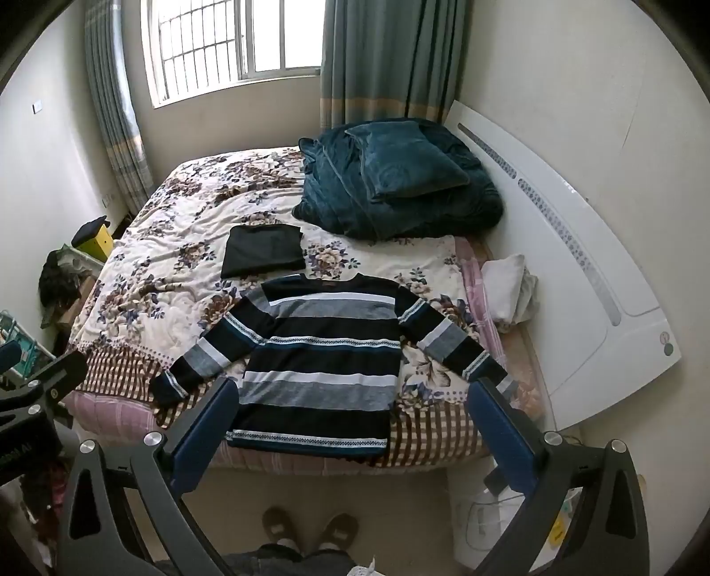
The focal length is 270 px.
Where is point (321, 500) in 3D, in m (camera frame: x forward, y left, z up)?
(0.820, 0.123, -0.752)

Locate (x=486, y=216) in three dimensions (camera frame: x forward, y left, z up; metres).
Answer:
(1.008, -0.549, 0.349)

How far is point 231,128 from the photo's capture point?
1.55 m

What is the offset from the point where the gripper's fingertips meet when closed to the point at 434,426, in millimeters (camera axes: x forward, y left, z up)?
(487, -199, -279)

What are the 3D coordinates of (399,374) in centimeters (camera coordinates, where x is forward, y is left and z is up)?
(70.1, -12.0, -19.5)

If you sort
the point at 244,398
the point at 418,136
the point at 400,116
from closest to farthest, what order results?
the point at 244,398
the point at 418,136
the point at 400,116

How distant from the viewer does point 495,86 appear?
3.060 ft

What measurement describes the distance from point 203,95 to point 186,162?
527 millimetres

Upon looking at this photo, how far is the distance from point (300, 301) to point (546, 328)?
80.6cm

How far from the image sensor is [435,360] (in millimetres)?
730

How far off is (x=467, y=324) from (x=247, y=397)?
0.68 meters

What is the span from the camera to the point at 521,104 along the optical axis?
31.00 inches

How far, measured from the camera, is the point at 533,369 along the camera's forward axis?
29.15 inches

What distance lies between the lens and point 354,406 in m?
0.63

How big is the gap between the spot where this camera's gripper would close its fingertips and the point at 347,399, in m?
0.55

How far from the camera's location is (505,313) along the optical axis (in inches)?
29.17

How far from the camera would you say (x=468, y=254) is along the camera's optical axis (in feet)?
3.32

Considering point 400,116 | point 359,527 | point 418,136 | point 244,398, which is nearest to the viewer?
point 244,398

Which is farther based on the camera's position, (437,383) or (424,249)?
(424,249)

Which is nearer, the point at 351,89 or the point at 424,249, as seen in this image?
the point at 424,249

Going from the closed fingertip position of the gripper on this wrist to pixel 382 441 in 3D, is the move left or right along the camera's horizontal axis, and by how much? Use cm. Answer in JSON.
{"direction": "right", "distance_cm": 6.5}

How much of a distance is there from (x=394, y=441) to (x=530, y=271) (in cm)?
74.2

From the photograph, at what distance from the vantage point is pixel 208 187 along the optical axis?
1221 mm

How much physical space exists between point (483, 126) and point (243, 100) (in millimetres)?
1546

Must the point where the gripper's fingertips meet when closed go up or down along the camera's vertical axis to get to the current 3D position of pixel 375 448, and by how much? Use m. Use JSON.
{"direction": "down", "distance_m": 0.304}

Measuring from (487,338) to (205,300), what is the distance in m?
0.92

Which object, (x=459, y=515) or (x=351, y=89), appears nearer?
(x=459, y=515)
